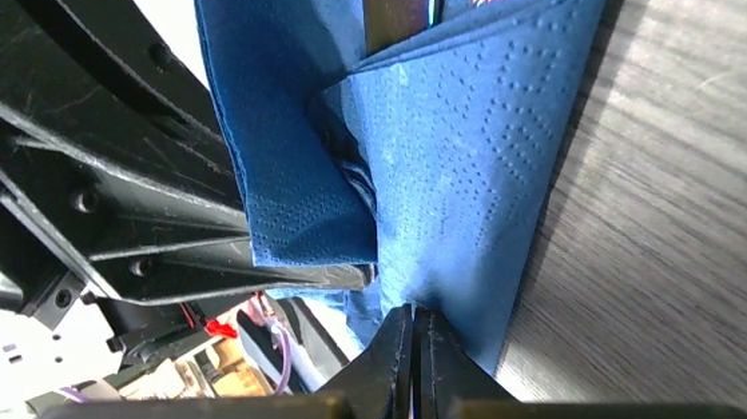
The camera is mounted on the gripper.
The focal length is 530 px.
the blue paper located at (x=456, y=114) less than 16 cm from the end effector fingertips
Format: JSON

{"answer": true}

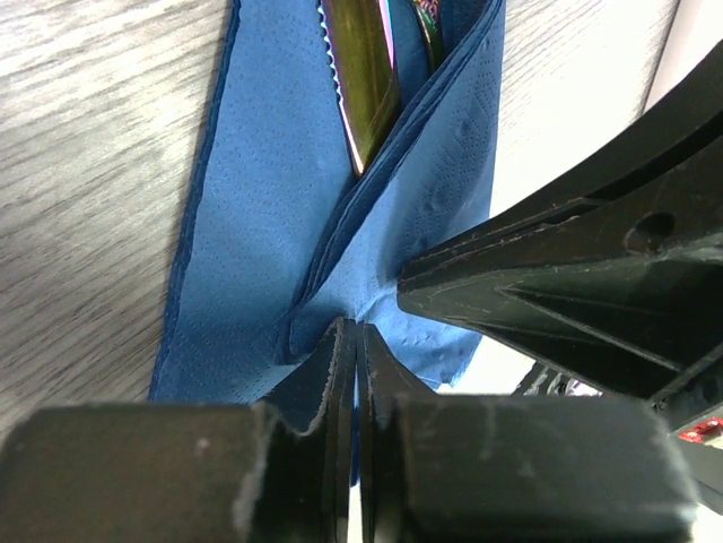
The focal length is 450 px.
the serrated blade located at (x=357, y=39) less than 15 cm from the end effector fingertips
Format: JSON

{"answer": true}

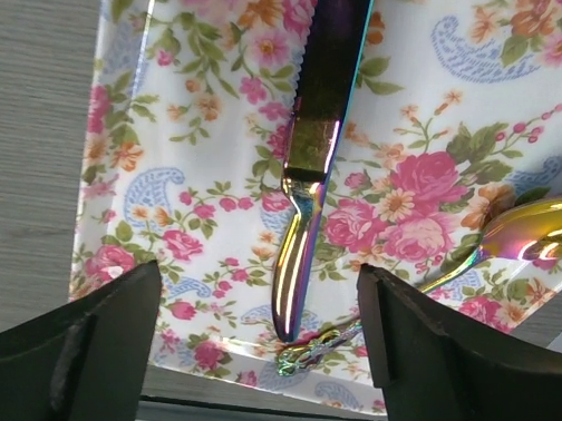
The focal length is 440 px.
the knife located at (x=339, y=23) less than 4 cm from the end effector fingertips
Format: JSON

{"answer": false}

